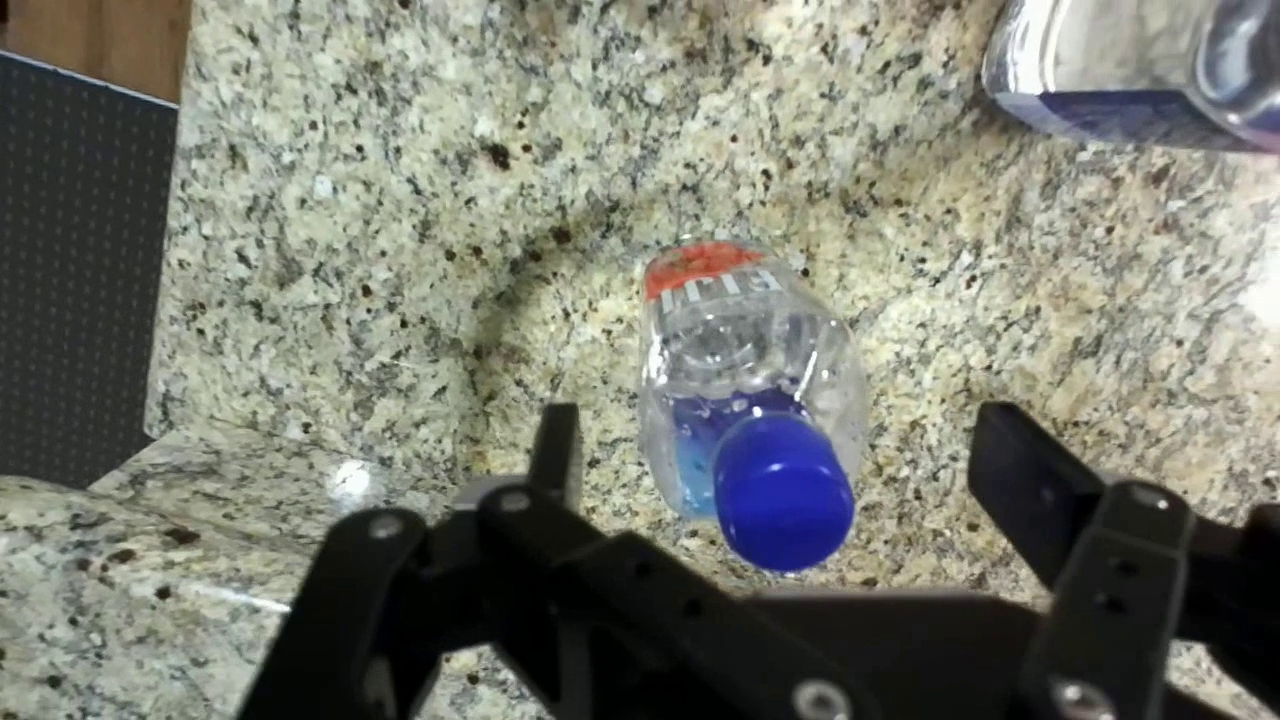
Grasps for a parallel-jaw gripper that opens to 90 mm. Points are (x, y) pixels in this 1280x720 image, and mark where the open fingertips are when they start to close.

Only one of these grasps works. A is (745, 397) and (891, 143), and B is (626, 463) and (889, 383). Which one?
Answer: B

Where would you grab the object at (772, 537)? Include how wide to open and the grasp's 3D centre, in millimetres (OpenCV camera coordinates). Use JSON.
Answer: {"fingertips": [[645, 491], [882, 399]], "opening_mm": 67, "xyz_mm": [31, 22, 195]}

